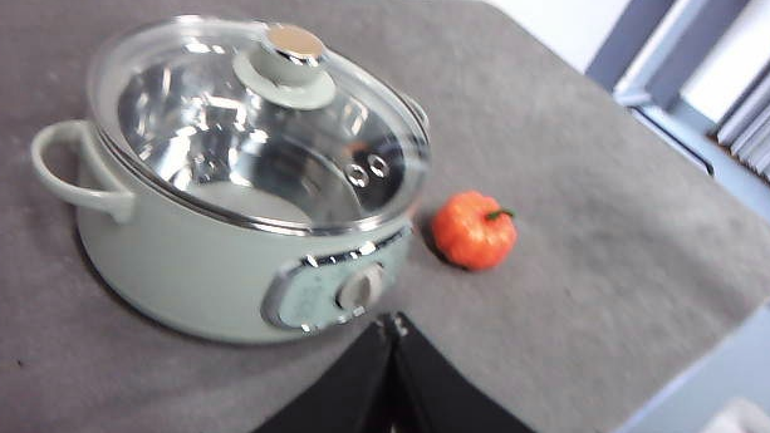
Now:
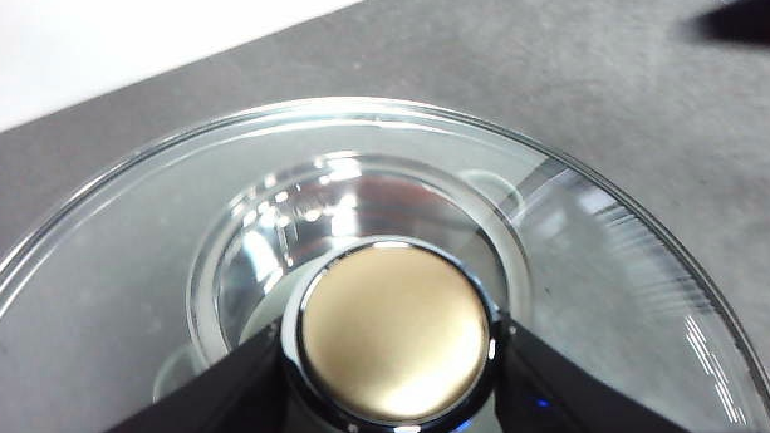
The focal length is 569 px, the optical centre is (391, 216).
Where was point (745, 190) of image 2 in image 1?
[595, 208]
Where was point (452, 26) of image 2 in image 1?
[379, 30]
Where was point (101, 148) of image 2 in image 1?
[6, 6]
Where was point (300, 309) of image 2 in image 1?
moved
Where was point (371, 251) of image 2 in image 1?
moved
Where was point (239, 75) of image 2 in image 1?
out of view
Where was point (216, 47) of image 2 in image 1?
out of view
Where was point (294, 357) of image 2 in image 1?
moved
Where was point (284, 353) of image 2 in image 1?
moved
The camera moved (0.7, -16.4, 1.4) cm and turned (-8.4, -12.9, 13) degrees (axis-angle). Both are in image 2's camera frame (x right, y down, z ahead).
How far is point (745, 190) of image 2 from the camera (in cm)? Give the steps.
Same point in image 1: (595, 208)
Lens distortion: small
With the camera's turn undone = (595, 208) rotated by (8.4, 12.9, -13) degrees = (742, 50)
Parallax in y = 50 − 190 = -140 px
Pixels from centre = 50 − 216 = -166 px
Depth = (focal length × move down − pixels from centre × move ahead) ÷ parallax = (569 × (-16.4) − (-166) × 1.4) ÷ (-140) = (-9331.6 − (-232.4)) ÷ (-140) = -9099.2 ÷ (-140) = 65.0 cm
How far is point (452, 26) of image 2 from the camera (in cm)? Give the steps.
Same point in image 1: (379, 30)
Lens distortion: small
With the camera's turn undone = (379, 30) rotated by (8.4, 12.9, -13) degrees = (456, -77)
Parallax in y = -77 − 26 = -103 px
Pixels from centre = -77 − 216 = -293 px
Depth = (focal length × move down − pixels from centre × move ahead) ÷ parallax = (569 × (-16.4) − (-293) × 1.4) ÷ (-103) = (-9331.6 − (-410.2)) ÷ (-103) = -8921.4 ÷ (-103) = 86.6 cm
